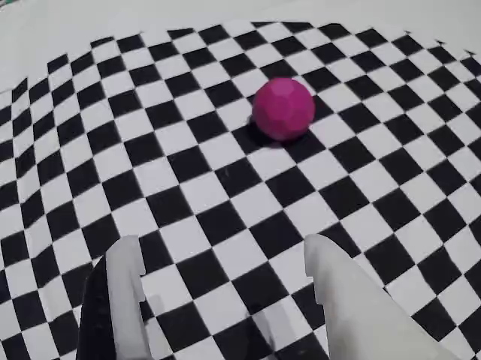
1. Please compute the straight-line distance between the checkered cloth at (131, 138) and the pink faceted ball at (282, 109).
9.1 cm
2. Quick check: width of the pink faceted ball at (282, 109)?
3.2 cm
3. What's the camera depth reading for the checkered cloth at (131, 138)?
22.8 cm
